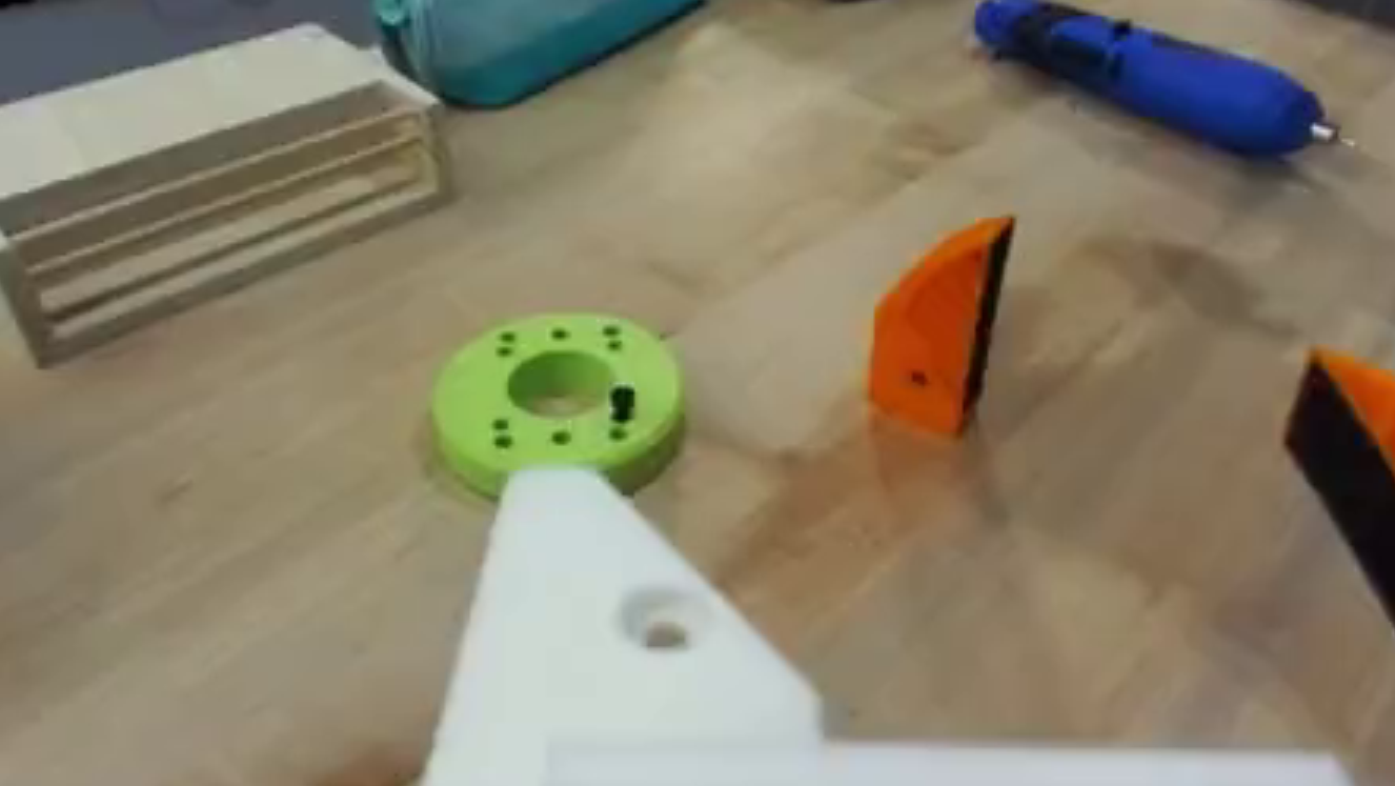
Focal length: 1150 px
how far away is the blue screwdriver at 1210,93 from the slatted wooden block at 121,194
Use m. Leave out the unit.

0.512

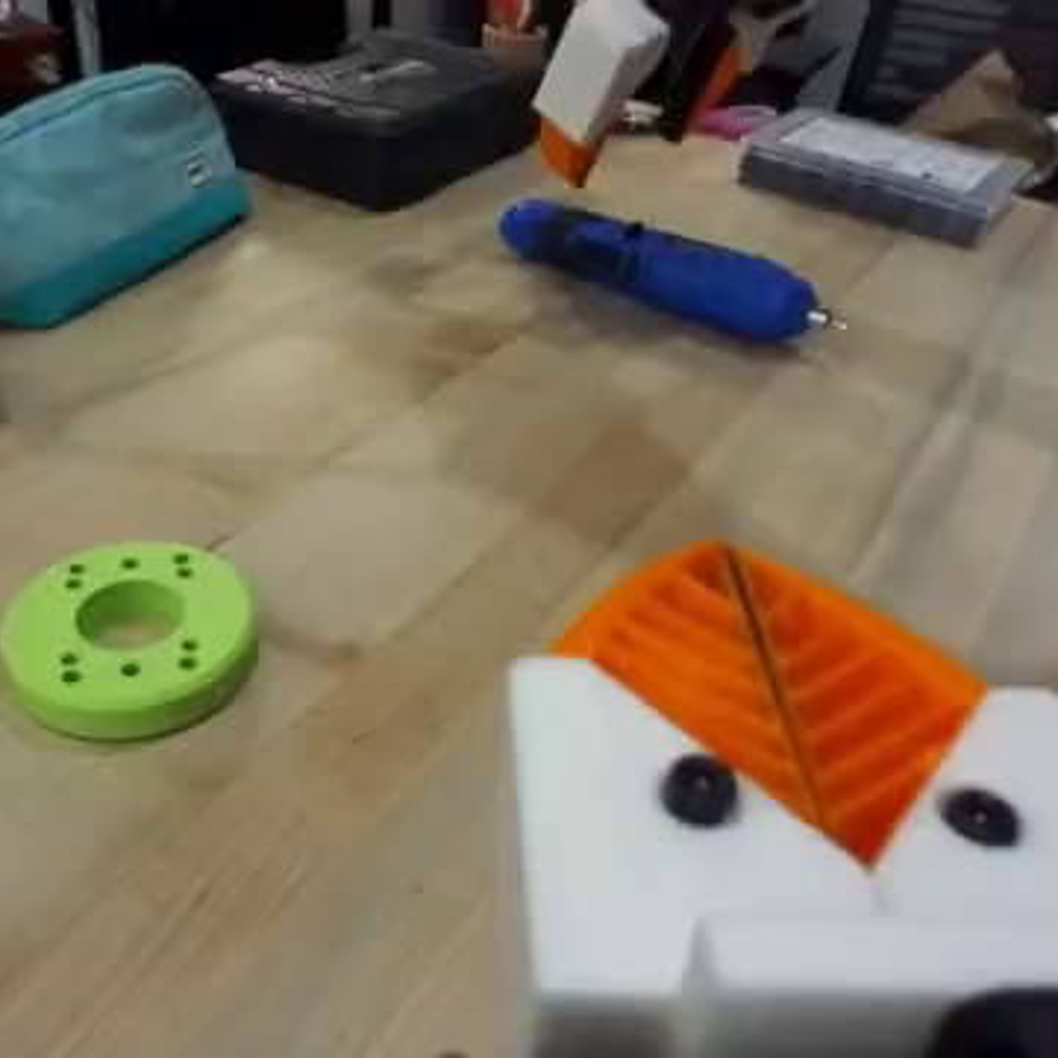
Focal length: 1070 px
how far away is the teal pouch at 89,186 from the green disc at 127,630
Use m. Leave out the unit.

0.319

